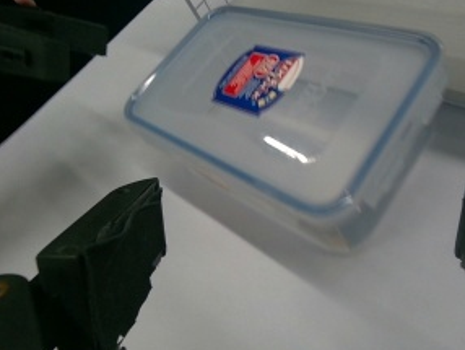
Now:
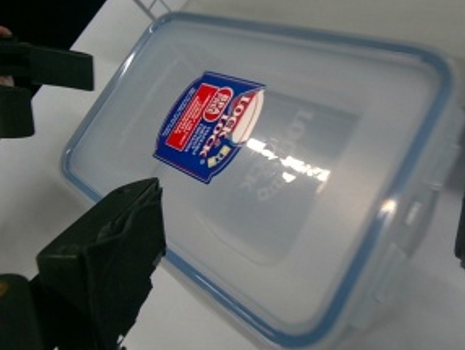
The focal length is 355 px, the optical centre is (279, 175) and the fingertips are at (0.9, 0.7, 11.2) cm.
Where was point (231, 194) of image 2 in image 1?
[276, 124]
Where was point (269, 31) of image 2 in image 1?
[307, 21]
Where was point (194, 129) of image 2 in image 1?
[246, 82]
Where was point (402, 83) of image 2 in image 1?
[404, 55]
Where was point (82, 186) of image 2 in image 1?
[143, 124]
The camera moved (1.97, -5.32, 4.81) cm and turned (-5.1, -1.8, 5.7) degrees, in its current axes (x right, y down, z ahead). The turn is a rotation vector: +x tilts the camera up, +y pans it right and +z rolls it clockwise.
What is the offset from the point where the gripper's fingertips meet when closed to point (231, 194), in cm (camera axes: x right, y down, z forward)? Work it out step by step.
Match in image 1: (276, 124)
Lens distortion: small
With the camera's turn undone = (276, 124) rotated by (5.1, 1.8, -5.7) degrees = (280, 91)
Disparity in y = 91 - 194 = -103 px
Pixels from centre = 91 - 175 = -84 px
Depth = (focal length * move down - pixels from centre * move ahead) / disparity = (355 * (-5.32) - (-84) * 4.81) / (-103) = (-1888.6 - (-404.04)) / (-103) = -1484.56 / (-103) = 14.4 cm
Right of the camera = (x - centre x) * depth / focal length = (231 - 279) * 14.4 / 355 = -1.9 cm
Down from the camera = (y - centre y) * depth / focal length = (194 - 175) * 14.4 / 355 = 0.8 cm
From the fingertips = (right, down, depth) - fingertips = (-1.9, 0.8, 14.4) - (0.9, 0.7, 11.2) = (-2.8, 0.1, 3.2) cm
Is that point where the fingertips would close? no
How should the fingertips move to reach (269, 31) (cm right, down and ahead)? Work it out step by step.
Match in image 1: (307, 21)
Lens distortion: small
With the camera's turn undone = (307, 21) rotated by (5.1, 1.8, -5.7) degrees = (302, -21)
Disparity in y = -21 - 31 = -52 px
Pixels from centre = -21 - 175 = -196 px
Depth = (focal length * move down - pixels from centre * move ahead) / disparity = (355 * (-5.32) - (-196) * 4.81) / (-52) = (-1888.6 - (-942.76)) / (-52) = -945.84 / (-52) = 18.2 cm
Right of the camera = (x - centre x) * depth / focal length = (269 - 279) * 18.2 / 355 = -0.5 cm
Down from the camera = (y - centre y) * depth / focal length = (31 - 175) * 18.2 / 355 = -7.4 cm
From the fingertips = (right, down, depth) - fingertips = (-0.5, -7.4, 18.2) - (0.9, 0.7, 11.2) = (-1.4, -8.1, 7.0) cm
Is that point where the fingertips would close? no
